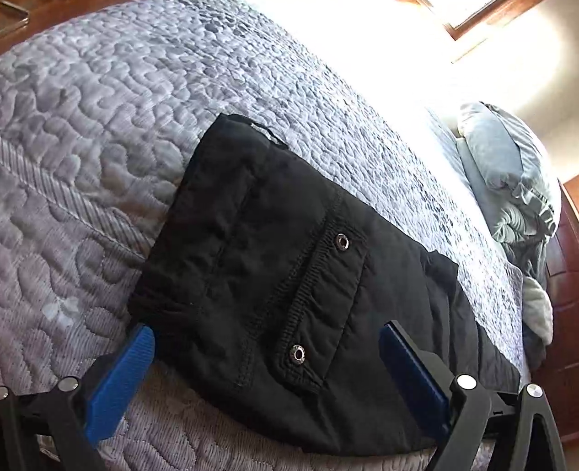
1. The spot at pixel 236,307 closer than the spot at pixel 464,138? Write 1 for yes and 0 for no.
1
2. The spot at pixel 101,165 closer than the spot at pixel 419,232? Write 1 for yes and 0 for no.
1
3. The spot at pixel 93,154 closer than the spot at pixel 217,325? Write 1 for yes and 0 for no.
0
4. What depth would a depth sensor at the camera report for the spot at pixel 243,461 (cm)? Leave out the unit.
13.1
5. Please compute the straight-line distance between the spot at pixel 217,325 and the spot at pixel 93,154. [cm] Leave out the unit.
13.8
